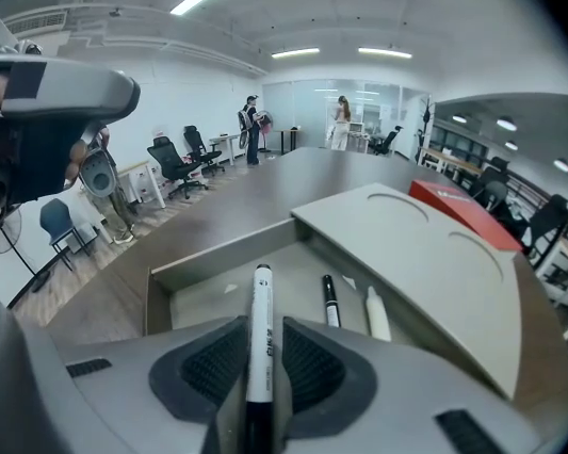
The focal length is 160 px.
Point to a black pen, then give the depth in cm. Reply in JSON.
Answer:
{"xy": [330, 295], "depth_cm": 12.5}

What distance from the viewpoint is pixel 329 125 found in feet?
14.408

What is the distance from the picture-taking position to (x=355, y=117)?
4121 mm

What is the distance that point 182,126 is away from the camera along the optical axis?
9.097 ft

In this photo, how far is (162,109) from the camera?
2253 millimetres

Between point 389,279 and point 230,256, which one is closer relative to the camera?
point 389,279

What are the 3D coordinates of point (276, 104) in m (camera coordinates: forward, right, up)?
(4.601, -0.150, 3.939)

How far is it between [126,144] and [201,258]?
3444 millimetres

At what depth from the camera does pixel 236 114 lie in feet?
13.283

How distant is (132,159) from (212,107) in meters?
2.338

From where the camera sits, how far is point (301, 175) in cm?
43.6

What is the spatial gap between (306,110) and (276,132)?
118.3 centimetres

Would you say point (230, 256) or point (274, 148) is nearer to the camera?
point (230, 256)

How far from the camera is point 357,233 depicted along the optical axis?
0.455 feet

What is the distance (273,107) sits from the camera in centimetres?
466.0

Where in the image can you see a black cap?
[259, 421]

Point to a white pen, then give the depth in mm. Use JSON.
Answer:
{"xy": [375, 313], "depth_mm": 106}

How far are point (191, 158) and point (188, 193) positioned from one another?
71.2 centimetres

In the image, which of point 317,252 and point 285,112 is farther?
point 285,112

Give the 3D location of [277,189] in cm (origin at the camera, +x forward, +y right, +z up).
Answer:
(34.6, -1.3, 8.2)

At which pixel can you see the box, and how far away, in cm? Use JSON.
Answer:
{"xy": [193, 266], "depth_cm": 12.8}
